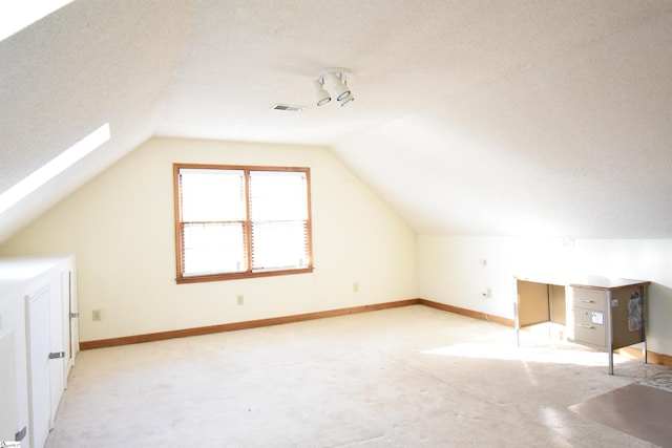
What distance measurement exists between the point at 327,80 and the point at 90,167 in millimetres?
2293

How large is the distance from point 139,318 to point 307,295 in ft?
6.57

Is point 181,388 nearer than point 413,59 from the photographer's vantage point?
No

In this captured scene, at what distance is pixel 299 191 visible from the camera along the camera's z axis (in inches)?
226

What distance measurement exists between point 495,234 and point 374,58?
324 centimetres

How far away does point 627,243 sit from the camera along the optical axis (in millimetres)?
3902

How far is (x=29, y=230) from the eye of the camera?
4316mm

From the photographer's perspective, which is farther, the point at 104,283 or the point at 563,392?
the point at 104,283

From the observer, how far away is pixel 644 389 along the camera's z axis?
3141 mm

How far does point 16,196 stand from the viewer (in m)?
2.88

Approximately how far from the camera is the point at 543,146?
3.40 meters

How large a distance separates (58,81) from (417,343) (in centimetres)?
385

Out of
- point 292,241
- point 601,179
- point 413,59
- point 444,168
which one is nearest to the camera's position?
point 413,59

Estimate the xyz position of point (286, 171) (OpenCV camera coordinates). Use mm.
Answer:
(-640, -674, 5559)

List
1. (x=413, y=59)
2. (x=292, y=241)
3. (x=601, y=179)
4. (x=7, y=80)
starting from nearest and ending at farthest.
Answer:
(x=7, y=80) → (x=413, y=59) → (x=601, y=179) → (x=292, y=241)

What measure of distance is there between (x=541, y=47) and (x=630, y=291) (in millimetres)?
2304

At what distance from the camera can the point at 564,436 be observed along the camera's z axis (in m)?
2.50

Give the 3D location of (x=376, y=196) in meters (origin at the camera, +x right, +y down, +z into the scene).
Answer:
(0.58, -0.39, 6.19)

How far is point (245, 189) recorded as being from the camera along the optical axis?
5301 mm

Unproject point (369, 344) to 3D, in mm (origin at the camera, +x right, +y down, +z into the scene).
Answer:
(342, 1250, 4484)

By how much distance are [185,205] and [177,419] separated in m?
2.71

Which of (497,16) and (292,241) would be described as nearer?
(497,16)

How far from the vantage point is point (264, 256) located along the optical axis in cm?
547
